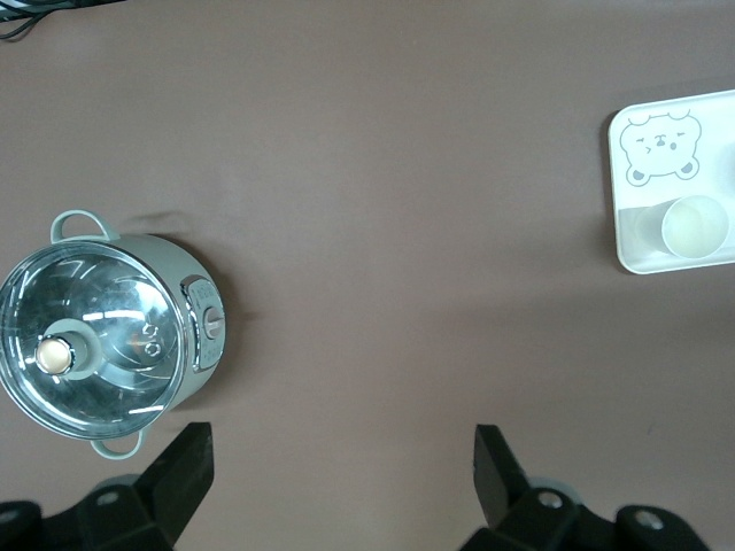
sensor-to-tray at 636,247 distance:
59.6 centimetres.
distance from the tray at 636,247 to the point at 207,333:
57.4 centimetres.
closer: the point at 207,333 or the point at 374,513:
The point at 207,333.
distance from camera to the point at 308,165:
61.4 centimetres.
the point at 422,498 to the point at 308,165 straight line:
51.3 centimetres.
viewer distance to the point at 422,498:
66.1 centimetres.
the point at 651,295 z distance from camera:
60.7 centimetres.
the point at 270,294 camera distance:
63.9 centimetres.
